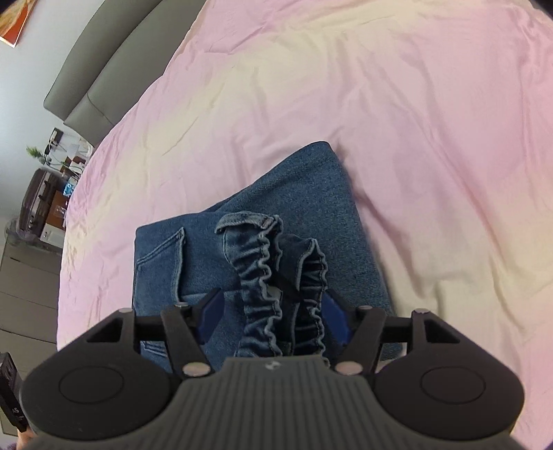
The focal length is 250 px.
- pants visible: Yes.
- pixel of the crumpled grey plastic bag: Not in view.
